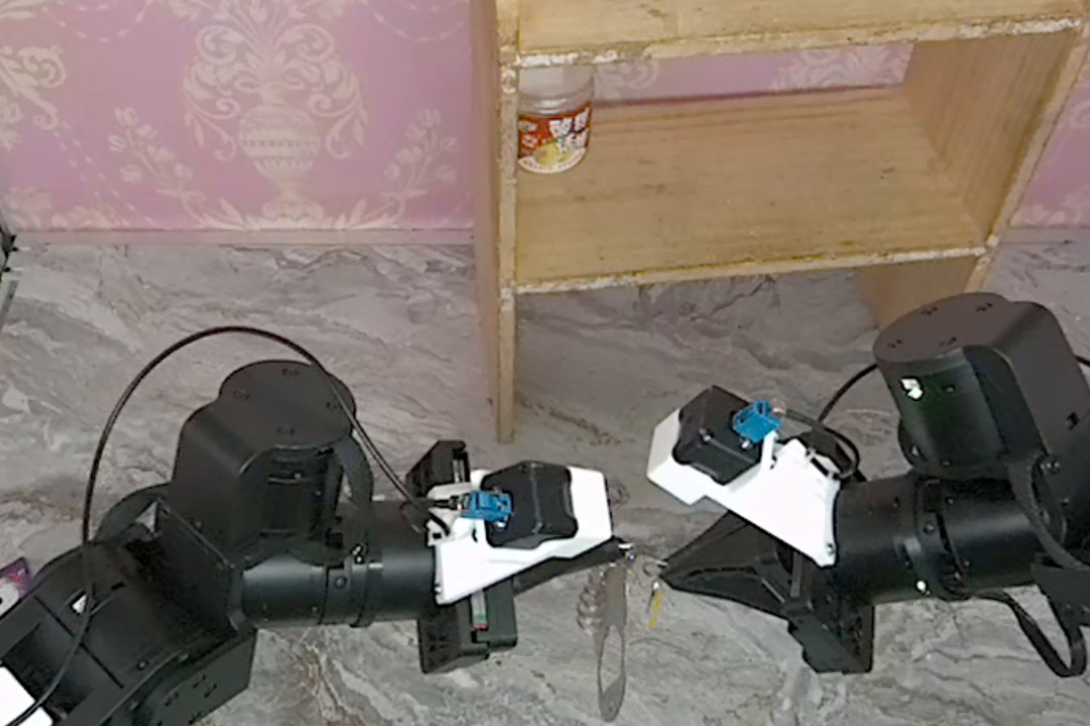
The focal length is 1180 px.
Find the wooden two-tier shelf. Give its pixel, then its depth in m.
(901, 196), 0.971 m
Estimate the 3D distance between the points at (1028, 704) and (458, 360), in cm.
56.5
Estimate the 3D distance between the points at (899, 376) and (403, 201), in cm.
81.7
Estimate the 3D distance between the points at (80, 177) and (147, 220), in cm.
8.1
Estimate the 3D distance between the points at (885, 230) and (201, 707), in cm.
67.8
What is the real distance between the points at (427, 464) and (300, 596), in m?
0.093
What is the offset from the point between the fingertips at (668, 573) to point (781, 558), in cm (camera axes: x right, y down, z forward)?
4.3, -2.0, -6.9
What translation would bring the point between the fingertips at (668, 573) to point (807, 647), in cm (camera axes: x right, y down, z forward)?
5.6, 2.3, -6.3
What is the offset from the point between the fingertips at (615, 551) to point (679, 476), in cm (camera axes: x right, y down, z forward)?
2.0, -4.7, -8.0
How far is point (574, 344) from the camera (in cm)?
115.1
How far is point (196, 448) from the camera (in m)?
0.465
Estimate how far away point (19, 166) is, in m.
1.210
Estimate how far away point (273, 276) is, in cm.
120.6
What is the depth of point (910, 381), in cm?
47.9
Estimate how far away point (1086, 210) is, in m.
1.262
